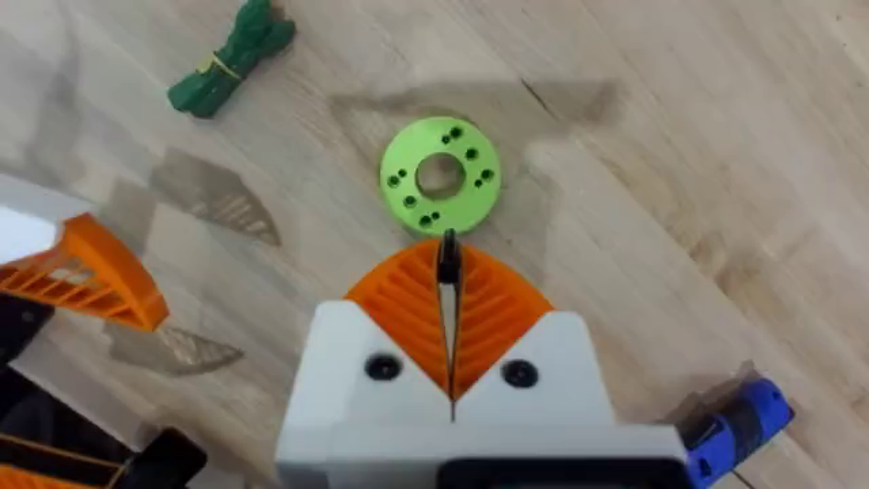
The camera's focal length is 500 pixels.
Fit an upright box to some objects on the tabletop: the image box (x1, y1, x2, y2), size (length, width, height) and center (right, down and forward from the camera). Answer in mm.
green plastic ring: [380, 117, 501, 235]; [86, 85, 21]; [4, -52, 372] mm

